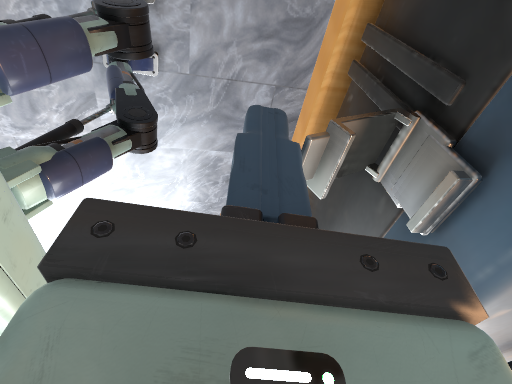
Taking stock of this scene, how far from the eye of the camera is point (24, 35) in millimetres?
326

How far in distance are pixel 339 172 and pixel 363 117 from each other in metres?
0.04

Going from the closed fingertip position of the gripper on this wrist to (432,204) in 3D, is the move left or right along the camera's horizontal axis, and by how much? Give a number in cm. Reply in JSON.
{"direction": "right", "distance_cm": 7.6}

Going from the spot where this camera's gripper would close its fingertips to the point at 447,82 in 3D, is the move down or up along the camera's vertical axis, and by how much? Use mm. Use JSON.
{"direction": "up", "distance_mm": 19}

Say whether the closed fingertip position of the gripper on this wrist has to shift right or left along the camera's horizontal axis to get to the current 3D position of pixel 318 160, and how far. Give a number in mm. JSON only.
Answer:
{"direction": "right", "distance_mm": 27}

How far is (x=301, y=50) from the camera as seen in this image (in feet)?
3.06

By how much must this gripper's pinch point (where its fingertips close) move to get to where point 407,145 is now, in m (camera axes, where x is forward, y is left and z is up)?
(0.002, -0.079, -0.008)

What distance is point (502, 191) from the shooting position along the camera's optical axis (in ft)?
0.36

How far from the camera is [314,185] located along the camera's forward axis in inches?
5.81

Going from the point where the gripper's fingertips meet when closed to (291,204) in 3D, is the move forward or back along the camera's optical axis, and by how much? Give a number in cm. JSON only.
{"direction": "back", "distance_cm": 6.0}

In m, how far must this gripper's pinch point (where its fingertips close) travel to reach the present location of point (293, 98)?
0.96

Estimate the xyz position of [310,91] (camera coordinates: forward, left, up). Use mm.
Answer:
(257, -50, 92)

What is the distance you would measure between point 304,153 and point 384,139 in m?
0.06

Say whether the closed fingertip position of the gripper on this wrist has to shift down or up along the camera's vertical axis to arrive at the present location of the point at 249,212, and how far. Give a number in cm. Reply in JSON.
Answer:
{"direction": "down", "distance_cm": 3.9}

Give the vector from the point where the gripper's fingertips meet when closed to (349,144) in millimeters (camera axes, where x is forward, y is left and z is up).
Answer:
(-26, -38, -12)

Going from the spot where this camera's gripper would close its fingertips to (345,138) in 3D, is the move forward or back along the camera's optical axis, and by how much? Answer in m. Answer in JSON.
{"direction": "back", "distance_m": 0.027}

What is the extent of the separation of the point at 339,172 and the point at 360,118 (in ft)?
0.11

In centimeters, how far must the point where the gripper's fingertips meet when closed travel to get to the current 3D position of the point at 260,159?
4.9

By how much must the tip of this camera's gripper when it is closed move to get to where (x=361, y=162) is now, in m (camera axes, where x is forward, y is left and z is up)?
(0.016, -0.059, -0.015)

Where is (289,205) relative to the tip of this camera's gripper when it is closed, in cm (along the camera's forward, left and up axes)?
(-6.0, -0.7, -3.7)
